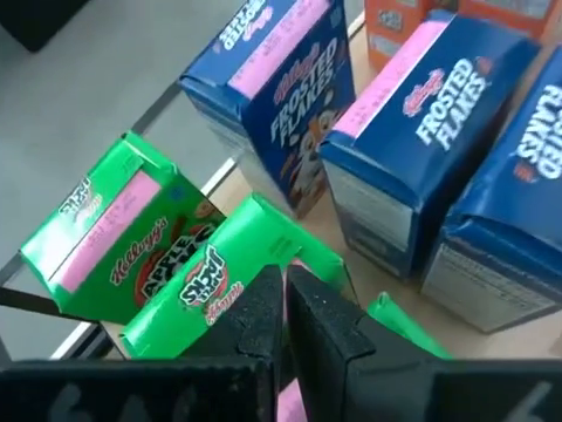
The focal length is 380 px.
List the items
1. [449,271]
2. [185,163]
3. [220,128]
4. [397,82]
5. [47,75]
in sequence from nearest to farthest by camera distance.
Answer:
[397,82] → [449,271] → [220,128] → [185,163] → [47,75]

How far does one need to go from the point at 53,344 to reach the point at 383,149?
58.26 inches

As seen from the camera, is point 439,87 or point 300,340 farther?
point 439,87

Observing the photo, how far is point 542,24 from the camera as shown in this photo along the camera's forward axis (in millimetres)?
183

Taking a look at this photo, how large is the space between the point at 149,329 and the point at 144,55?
6.101ft

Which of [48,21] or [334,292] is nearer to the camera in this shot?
[334,292]

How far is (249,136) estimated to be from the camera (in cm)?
16.6

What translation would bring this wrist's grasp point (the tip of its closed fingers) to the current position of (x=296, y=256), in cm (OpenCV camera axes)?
(0.4, -0.6, 1.1)

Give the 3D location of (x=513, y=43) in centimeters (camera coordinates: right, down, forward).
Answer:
(7.6, -5.5, 13.0)

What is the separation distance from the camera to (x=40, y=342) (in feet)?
4.147

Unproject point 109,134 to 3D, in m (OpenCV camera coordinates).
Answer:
(-0.740, -0.331, 1.576)

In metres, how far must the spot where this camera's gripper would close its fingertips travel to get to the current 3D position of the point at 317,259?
0.016

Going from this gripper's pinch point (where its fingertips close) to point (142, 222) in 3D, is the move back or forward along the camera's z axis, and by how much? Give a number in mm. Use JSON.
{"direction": "forward", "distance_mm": 39}

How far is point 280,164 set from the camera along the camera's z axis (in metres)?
0.198

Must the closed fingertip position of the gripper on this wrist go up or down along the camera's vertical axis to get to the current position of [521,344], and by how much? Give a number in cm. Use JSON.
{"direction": "down", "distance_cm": 6.1}

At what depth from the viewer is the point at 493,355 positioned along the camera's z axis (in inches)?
9.53

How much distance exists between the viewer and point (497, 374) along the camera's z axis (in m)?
0.037

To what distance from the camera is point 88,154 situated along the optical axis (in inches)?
61.56

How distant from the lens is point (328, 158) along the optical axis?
136 mm

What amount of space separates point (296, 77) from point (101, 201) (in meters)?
0.099

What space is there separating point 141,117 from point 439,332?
5.178 feet

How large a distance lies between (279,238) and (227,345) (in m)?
0.065

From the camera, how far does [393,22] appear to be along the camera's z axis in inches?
9.40

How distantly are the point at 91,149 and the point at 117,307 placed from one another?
161.7cm

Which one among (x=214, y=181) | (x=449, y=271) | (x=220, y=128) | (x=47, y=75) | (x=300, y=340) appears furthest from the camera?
(x=47, y=75)

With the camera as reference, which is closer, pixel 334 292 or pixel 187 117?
pixel 334 292

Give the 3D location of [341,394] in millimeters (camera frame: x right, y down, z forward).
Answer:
(9, 29, 61)
